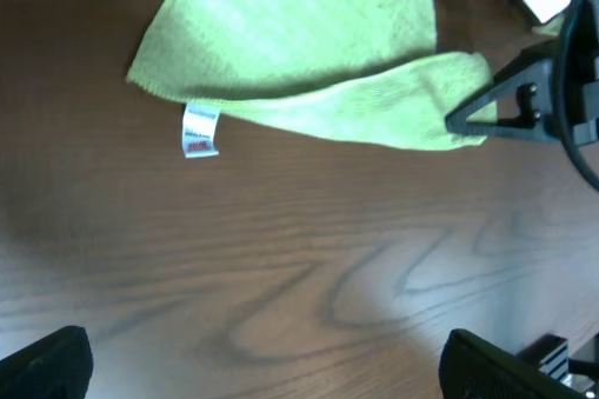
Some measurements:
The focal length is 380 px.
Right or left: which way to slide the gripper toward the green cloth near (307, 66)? Right!
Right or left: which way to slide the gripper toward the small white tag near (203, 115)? Left!
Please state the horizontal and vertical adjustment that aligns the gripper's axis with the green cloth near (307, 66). You'd move 3.5 centimetres right and 4.5 centimetres up.
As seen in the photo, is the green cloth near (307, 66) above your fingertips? Yes.
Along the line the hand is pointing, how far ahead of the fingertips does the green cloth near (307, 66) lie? Estimated 23.5 centimetres.
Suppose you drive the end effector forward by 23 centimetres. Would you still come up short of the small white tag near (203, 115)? No.
